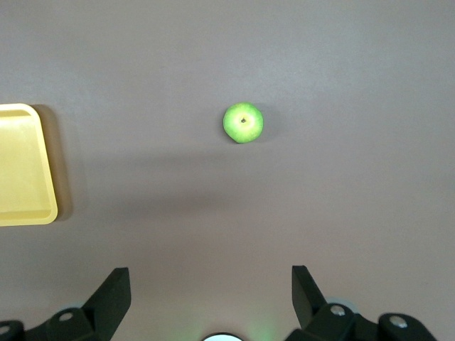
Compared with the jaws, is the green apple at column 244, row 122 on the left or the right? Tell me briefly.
My answer: right.
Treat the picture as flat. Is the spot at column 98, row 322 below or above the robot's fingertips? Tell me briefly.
In the picture, the spot at column 98, row 322 is below the robot's fingertips.
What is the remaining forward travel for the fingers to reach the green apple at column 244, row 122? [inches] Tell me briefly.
That'd be 14.4 inches.
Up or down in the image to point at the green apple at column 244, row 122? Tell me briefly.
Nudge it up.
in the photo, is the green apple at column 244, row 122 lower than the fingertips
No.
